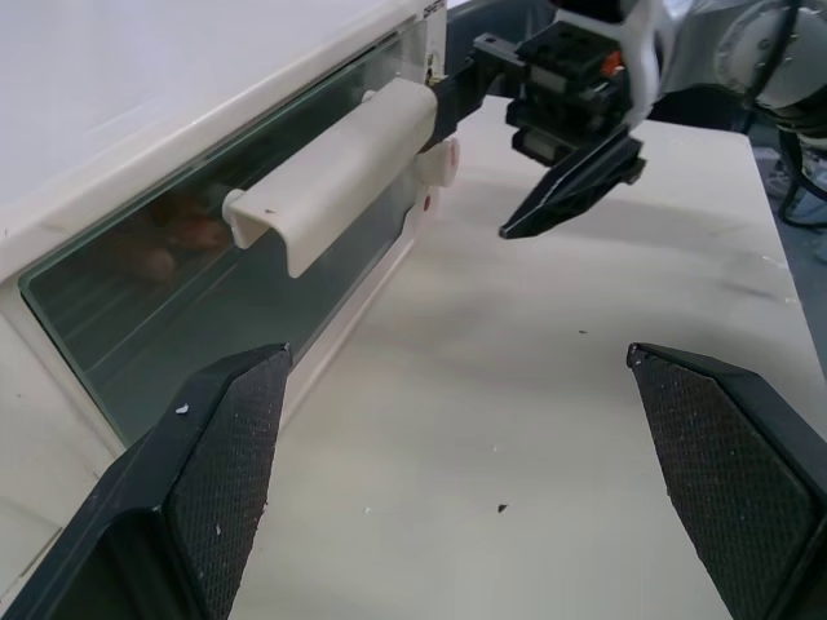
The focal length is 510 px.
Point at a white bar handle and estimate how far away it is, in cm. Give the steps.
Location: (319, 190)
Edge pixels: (309, 143), (369, 203)
Span in pixels = √((369 − 309)² + (203 − 143)²) = 85 px
True span ≈ 3.3 cm
Depth = focal length × true span / span in pixels = 510 × 3.3 / 85 = 19.8 cm
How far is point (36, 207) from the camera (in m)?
0.128
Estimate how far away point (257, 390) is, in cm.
8.7
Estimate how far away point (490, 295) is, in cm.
36.9
